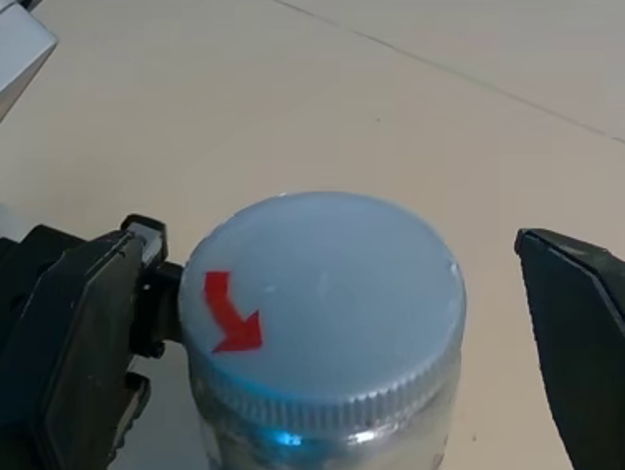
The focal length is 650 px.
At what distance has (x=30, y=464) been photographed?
85 mm

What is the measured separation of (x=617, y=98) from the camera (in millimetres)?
537

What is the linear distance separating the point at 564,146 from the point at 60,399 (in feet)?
1.541

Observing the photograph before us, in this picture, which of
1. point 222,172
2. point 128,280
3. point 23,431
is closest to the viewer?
point 23,431

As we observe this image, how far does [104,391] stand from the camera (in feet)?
0.348

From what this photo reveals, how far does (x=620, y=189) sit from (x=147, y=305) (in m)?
0.385

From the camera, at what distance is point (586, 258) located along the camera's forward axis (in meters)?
0.108

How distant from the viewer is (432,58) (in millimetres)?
586

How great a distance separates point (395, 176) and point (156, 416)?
0.767ft

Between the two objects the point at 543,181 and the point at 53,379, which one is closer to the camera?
the point at 53,379

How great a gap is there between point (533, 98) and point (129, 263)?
0.479 m

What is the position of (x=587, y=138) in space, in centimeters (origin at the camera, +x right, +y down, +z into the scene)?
(20.7, -7.3, 50.1)

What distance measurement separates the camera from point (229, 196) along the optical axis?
1.446 feet

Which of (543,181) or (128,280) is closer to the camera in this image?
(128,280)

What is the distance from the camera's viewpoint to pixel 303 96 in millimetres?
542

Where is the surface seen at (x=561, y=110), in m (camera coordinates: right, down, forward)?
(0.195, -0.099, 0.522)

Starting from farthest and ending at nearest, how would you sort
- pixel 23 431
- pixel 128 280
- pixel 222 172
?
pixel 222 172 → pixel 128 280 → pixel 23 431

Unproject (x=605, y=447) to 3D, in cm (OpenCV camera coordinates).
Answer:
(4.1, 3.0, 9.5)

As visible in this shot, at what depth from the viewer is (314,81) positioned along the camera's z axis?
1.838 ft

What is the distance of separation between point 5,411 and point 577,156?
470 millimetres

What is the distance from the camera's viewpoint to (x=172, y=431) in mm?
317

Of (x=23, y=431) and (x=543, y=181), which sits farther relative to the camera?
(x=543, y=181)

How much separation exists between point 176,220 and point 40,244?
0.809 ft
